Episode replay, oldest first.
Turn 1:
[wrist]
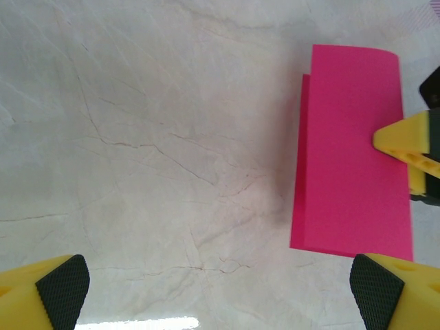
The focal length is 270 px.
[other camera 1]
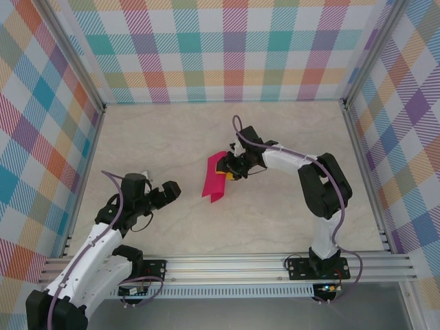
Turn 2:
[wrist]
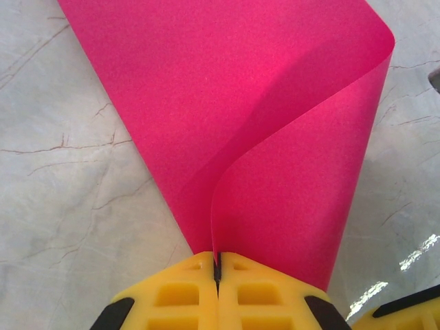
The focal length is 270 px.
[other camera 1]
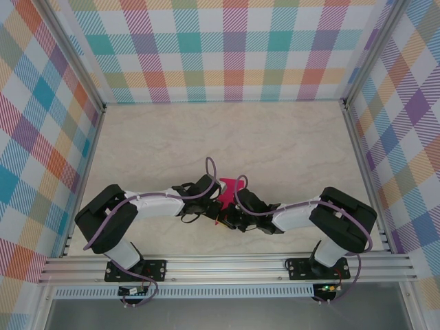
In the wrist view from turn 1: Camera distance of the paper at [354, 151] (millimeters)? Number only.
223

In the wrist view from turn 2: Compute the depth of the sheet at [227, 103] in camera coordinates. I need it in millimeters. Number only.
91

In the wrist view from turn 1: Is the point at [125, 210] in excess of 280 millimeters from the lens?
no

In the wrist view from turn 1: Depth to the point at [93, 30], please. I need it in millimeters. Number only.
175

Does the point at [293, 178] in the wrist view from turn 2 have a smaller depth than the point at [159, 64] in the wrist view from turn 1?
yes

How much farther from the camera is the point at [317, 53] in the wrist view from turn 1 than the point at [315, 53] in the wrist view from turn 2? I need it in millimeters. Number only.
159

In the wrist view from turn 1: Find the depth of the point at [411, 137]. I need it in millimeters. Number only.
199

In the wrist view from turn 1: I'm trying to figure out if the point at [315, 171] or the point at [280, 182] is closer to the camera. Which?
point at [315, 171]

